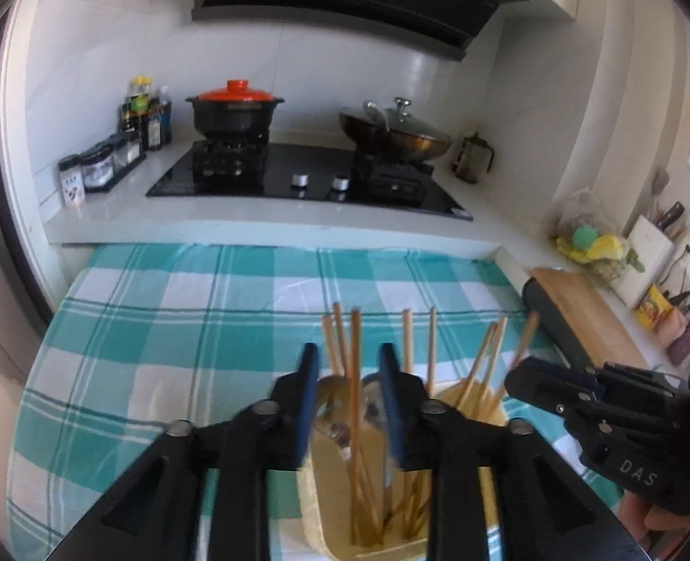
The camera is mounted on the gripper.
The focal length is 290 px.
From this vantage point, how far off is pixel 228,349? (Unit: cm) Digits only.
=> 34
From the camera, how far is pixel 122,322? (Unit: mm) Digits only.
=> 318
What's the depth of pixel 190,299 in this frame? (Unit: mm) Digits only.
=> 381
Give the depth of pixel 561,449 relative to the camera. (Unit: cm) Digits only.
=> 28
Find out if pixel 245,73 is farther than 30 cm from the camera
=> yes
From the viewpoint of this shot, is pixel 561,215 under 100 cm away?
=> yes
